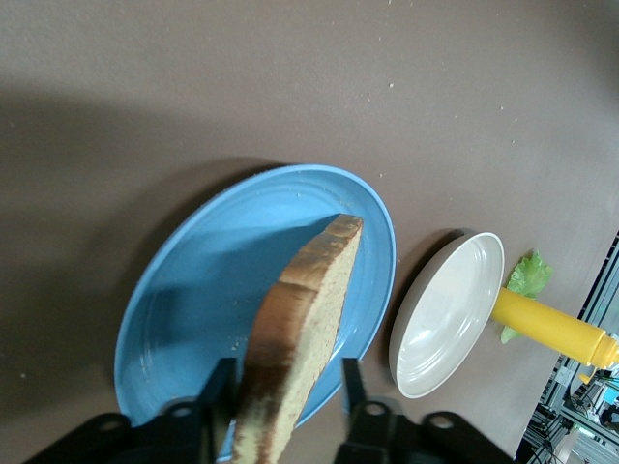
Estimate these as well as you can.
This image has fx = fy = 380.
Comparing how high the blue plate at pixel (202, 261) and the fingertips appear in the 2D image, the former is higher.
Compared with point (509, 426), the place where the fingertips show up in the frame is higher.
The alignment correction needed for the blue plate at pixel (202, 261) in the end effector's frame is 4.9 centimeters to the left and 4.5 centimeters up.
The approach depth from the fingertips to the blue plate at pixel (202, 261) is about 4.0 centimeters.
